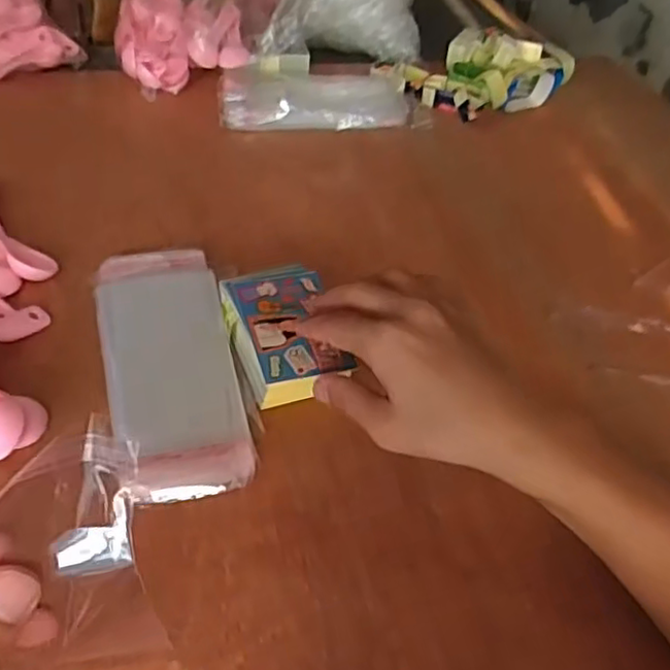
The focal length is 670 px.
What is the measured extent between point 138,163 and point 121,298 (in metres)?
0.237

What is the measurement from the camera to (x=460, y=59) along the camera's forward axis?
90.0cm

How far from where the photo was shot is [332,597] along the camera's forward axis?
35.2 cm

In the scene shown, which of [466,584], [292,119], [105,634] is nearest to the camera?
[105,634]

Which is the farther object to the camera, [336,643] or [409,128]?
[409,128]

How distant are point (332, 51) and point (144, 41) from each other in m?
0.263

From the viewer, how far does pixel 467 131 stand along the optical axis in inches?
30.59

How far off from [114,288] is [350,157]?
0.314 m

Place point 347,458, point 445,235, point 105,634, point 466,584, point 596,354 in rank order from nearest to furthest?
point 105,634, point 466,584, point 347,458, point 596,354, point 445,235

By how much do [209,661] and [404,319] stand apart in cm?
19.6

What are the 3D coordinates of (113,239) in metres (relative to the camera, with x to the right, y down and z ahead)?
(-0.190, -0.082, 0.575)

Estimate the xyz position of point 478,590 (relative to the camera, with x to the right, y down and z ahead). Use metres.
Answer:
(0.078, 0.138, 0.362)

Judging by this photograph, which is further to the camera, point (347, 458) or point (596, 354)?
point (596, 354)

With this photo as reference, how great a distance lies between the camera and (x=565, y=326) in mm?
517

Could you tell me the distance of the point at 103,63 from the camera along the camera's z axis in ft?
2.745

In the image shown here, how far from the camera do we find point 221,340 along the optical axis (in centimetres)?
47.5

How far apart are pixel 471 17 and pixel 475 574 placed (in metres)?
1.105

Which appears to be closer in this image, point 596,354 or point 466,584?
point 466,584

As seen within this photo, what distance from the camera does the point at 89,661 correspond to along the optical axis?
319mm

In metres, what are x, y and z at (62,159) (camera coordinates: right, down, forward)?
(-0.273, -0.176, 0.670)

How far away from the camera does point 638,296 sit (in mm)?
578

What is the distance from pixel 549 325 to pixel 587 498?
216 millimetres

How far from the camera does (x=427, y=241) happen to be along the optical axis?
606 millimetres
